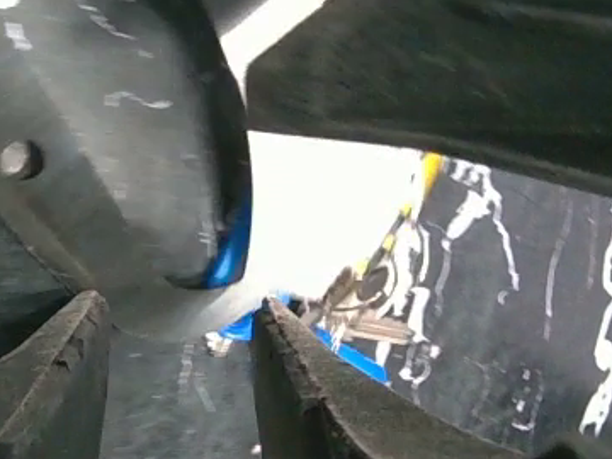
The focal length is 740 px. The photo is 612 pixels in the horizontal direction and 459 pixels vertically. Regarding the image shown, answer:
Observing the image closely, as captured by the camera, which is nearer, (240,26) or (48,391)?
(48,391)

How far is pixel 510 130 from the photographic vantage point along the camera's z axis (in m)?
0.113

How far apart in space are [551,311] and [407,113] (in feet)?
0.657

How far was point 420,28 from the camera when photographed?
101 millimetres

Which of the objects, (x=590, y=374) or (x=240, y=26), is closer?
(x=240, y=26)

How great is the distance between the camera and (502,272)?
0.843 ft

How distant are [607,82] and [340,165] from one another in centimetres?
8.2

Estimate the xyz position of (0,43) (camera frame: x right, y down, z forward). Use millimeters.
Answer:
(-52, -32, 118)

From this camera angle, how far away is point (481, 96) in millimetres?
108

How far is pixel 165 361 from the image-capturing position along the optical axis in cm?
16.3

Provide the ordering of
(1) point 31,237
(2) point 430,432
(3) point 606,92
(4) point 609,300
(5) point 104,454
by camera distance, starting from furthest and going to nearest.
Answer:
(4) point 609,300, (5) point 104,454, (1) point 31,237, (3) point 606,92, (2) point 430,432

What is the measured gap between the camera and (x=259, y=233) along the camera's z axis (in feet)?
0.552

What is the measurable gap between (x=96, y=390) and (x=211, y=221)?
49 millimetres

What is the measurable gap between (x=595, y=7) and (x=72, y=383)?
0.274ft

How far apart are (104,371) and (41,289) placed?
20mm

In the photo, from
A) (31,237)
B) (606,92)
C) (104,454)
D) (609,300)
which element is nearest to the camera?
(606,92)

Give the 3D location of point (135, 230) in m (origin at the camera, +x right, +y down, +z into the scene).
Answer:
(-0.035, 0.000, 0.148)

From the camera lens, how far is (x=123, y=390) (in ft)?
0.516

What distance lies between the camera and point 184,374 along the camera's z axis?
6.64 inches

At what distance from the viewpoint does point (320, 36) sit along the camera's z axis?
0.336 ft

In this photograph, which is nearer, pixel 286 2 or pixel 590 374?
pixel 286 2

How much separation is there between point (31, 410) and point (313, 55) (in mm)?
60

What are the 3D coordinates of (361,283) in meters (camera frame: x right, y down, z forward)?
(0.014, 0.015, 0.205)
